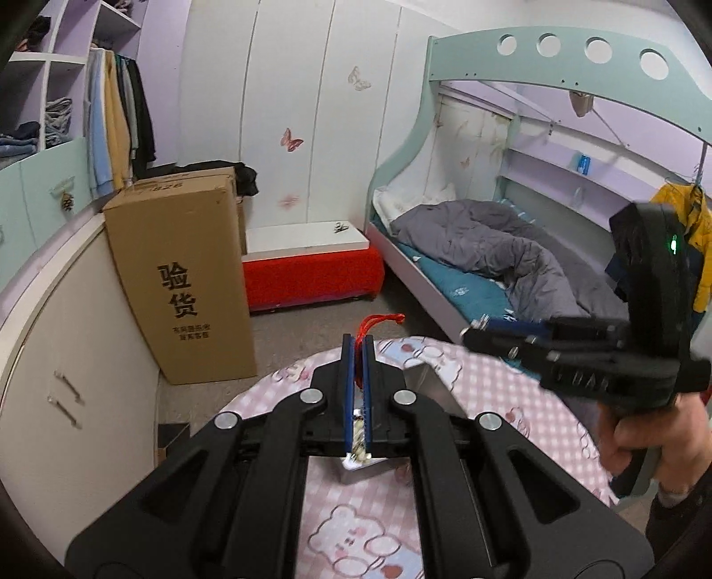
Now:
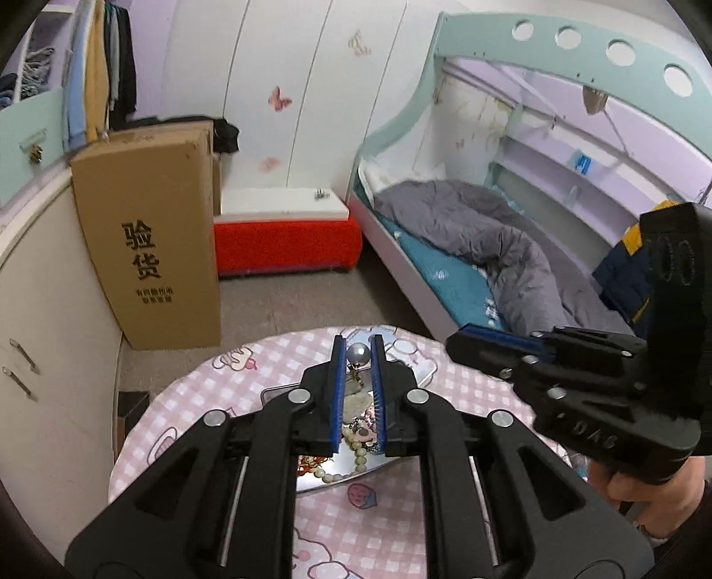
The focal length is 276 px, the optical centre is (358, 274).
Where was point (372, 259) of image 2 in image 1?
[395, 285]
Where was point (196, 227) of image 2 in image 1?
[227, 266]
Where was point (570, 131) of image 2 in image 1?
[567, 134]
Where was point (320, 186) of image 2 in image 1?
[339, 219]
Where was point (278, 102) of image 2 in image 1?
[290, 143]
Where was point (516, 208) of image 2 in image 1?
[527, 218]
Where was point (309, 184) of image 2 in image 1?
[328, 218]
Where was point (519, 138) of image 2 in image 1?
[521, 149]
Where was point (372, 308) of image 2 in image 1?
[399, 330]
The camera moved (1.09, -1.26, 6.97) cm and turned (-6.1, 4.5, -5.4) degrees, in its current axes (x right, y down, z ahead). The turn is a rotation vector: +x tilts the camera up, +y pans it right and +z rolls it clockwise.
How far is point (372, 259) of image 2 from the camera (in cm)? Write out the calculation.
Same point in image 1: (395, 285)
Lens distortion: small
Corrected for the turn = (395, 285) rotated by (6.1, -4.5, 5.4) degrees = (373, 258)
Parallax in x = 373 - 372 = 1 px, too small to triangulate
Estimated depth ≈ 178.3 cm
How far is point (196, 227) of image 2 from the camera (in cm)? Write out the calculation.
Same point in image 1: (227, 266)
Lens distortion: too large to triangulate
Estimated depth ≈ 71.1 cm
